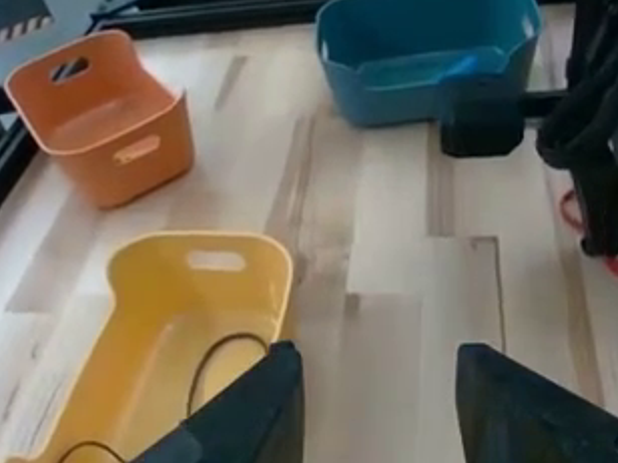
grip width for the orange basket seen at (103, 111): 11.0 cm.
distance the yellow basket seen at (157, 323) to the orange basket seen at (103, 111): 25.5 cm.
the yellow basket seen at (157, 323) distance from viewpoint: 36.7 cm.
